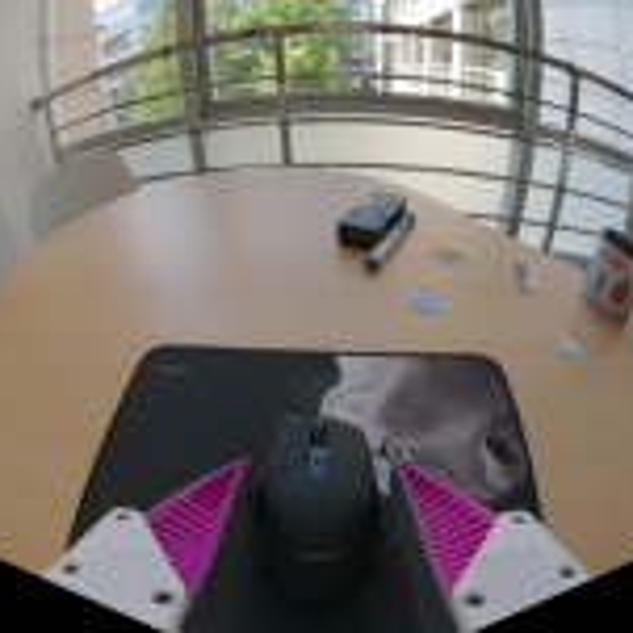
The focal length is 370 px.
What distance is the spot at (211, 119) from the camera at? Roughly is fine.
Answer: 149 centimeters
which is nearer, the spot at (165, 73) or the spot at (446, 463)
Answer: The spot at (446, 463)
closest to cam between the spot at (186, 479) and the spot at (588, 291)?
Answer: The spot at (186, 479)
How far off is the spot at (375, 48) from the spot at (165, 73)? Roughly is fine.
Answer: 95 centimeters
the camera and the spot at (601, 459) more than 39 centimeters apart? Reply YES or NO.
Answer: NO
